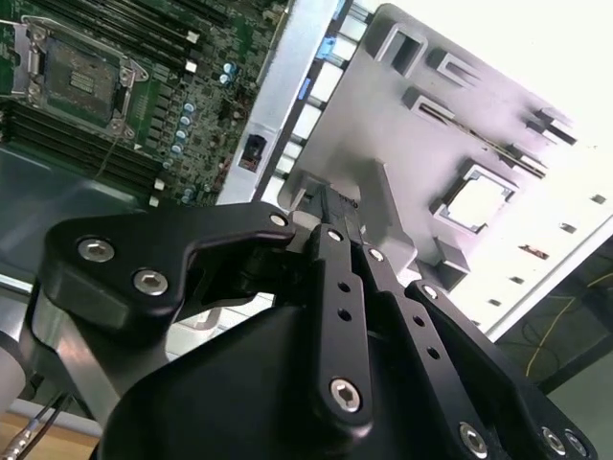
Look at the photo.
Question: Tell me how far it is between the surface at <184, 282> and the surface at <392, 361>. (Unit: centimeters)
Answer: About 5.1 centimeters.

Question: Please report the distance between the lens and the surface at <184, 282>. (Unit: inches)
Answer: About 3.1 inches.

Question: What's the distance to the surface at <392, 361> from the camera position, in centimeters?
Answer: About 8.9 centimeters.

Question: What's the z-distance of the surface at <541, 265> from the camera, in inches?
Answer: About 17.0 inches.

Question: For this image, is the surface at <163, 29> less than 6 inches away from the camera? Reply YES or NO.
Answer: NO.

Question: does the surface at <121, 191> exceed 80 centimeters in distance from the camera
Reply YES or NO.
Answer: NO.

